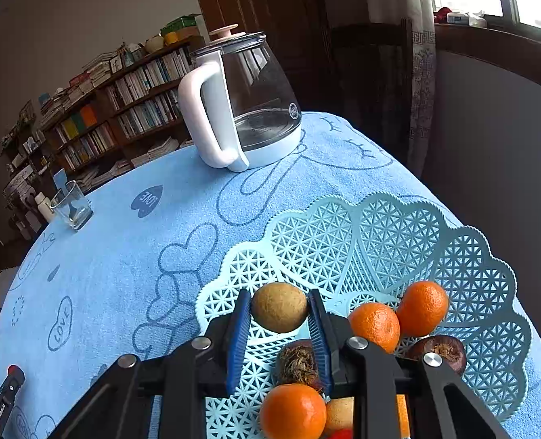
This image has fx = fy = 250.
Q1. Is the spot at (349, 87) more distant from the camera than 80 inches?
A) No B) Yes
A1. A

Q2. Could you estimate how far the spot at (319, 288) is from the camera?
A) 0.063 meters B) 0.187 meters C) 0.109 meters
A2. B

